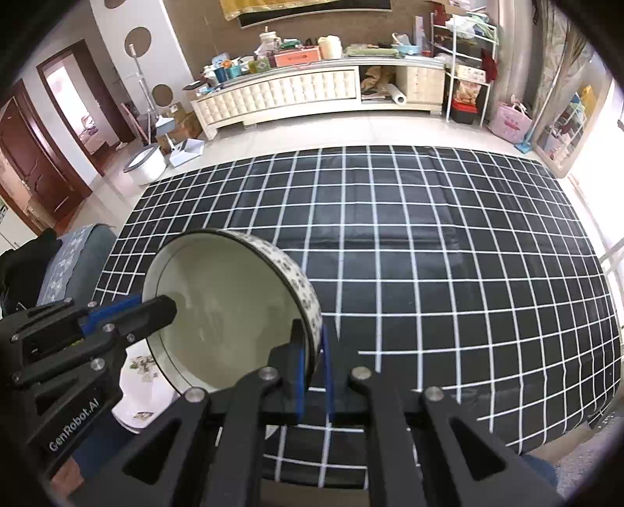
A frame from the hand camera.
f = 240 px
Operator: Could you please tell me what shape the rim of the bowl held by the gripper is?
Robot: The rim of the bowl is round.
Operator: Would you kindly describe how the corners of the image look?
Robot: Dark, with a rounded fisheye vignette.
Operator: How far back from the lens is the point at (314, 153) in inches? No need to be exact.
Robot: 17 inches
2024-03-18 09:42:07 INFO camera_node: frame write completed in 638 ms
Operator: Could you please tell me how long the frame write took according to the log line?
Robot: The frame write took 638 ms.
Operator: Checking: how far is the tablecloth at (429, 253) from my camera right now in inches? No need to be exact.
Robot: 11 inches
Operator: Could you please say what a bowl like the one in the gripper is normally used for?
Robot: It is normally used for holding or serving food.
Operator: The point at (503, 173) or the decorated plate at (144, 394), which one's closer?
Robot: The decorated plate at (144, 394)
